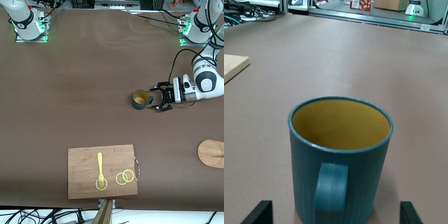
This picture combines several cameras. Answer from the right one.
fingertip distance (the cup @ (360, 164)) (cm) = 4
